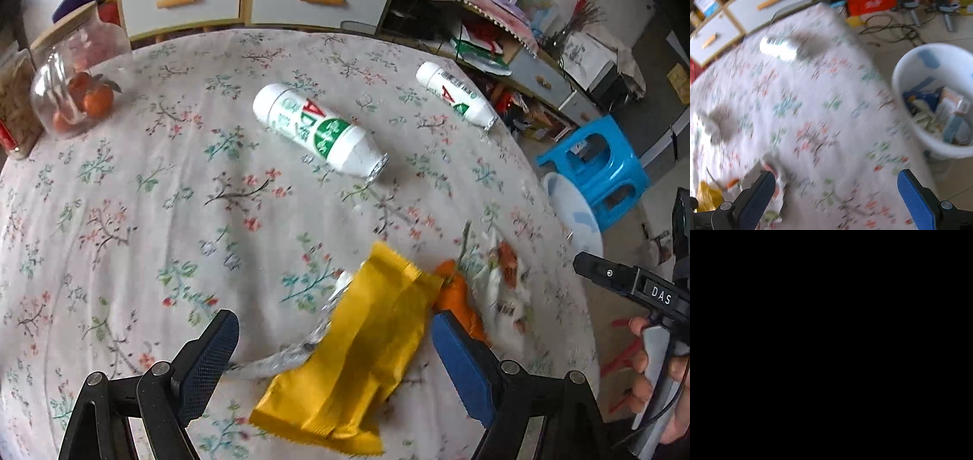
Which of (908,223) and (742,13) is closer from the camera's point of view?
(908,223)

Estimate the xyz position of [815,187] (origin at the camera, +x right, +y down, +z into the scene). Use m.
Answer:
(-0.016, 0.072, 0.141)

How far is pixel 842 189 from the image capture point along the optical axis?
0.133m

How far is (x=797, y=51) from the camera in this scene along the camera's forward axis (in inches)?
8.47

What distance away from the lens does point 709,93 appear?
0.969 ft

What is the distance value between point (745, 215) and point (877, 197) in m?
0.110

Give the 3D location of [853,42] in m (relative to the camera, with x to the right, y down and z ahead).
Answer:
(0.033, -0.112, 0.216)

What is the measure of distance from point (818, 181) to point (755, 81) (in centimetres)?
20.1

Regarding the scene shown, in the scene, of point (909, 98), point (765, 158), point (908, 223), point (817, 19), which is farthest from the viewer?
point (817, 19)

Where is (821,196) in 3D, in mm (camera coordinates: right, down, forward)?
(-10, 79, 135)

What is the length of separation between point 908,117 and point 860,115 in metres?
0.056

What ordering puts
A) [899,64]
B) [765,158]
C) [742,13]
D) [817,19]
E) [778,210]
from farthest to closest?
[742,13]
[817,19]
[899,64]
[765,158]
[778,210]

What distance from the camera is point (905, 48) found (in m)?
0.551

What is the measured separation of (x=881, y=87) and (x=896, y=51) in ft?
1.627

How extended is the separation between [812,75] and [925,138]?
16.3 centimetres

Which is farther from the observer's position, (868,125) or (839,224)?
(868,125)

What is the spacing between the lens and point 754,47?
0.304 meters

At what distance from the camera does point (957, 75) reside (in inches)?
8.23

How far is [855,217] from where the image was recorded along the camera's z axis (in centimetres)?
11.8

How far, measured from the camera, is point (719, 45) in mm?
628

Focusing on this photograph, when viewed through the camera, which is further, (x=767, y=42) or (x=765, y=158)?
(x=767, y=42)

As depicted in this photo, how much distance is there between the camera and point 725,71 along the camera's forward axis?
30.8cm

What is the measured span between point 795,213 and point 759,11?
0.790 meters
